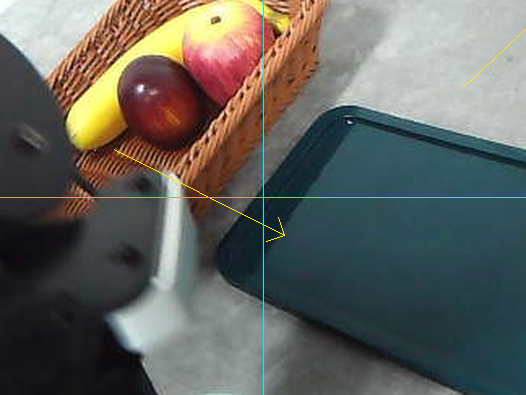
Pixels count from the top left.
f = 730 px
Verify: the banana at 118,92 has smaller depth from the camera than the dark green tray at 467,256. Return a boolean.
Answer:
False
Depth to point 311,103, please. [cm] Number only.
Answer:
57.1
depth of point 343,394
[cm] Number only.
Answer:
40.3
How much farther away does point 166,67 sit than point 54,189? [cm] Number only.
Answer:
34.1
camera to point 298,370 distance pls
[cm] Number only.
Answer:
42.4
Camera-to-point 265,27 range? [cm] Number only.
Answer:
54.6
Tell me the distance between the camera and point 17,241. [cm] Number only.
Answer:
23.2
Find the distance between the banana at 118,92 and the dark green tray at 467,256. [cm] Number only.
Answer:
28.4
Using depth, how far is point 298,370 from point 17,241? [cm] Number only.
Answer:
23.2
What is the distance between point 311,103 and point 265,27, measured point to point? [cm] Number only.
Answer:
6.6
